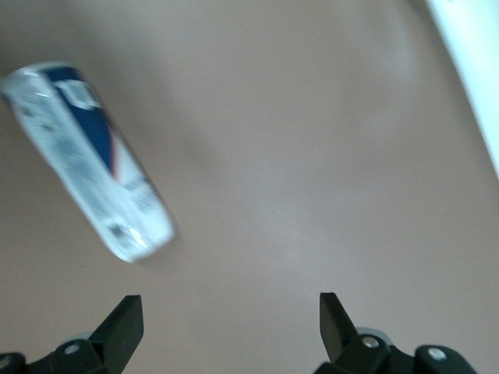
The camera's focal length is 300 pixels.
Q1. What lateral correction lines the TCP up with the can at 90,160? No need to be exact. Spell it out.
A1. one hundred thirty-nine millimetres left

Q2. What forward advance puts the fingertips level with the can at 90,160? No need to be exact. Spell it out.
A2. one hundred twenty-seven millimetres

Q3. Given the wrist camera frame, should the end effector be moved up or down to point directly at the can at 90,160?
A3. up

